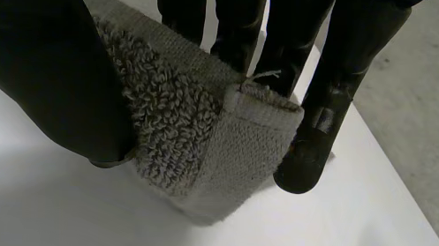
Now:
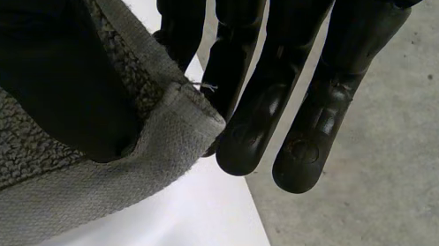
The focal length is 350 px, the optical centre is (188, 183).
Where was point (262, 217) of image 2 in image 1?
[427, 215]
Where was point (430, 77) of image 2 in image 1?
out of view
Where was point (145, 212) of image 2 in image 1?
[347, 214]
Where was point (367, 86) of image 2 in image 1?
out of view
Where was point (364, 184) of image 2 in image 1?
out of view
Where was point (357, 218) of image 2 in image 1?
out of view
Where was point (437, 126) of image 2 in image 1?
out of view
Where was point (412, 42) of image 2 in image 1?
out of view
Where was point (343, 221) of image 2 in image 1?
out of view
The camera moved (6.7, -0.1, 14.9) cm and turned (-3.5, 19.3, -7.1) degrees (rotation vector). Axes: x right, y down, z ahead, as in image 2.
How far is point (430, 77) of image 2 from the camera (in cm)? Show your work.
Match in image 1: out of view, so can't triangulate
Depth: about 41.5 cm
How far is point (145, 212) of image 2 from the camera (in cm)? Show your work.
Match in image 1: (347, 214)
Lens distortion: small
Corrected for the turn = (347, 214) rotated by (3.5, -19.3, 7.1) degrees = (216, 201)
Shift in x = 216 - 145 = 71 px
Pixels from centre = 216 - 188 = 28 px
Depth = (focal length * move right - pixels from centre * move ahead) / shift = (350 * 6.7 - 28 * 14.9) / 71 = (2345 - 417.2) / 71 = 1927.8 / 71 = 27.2 cm
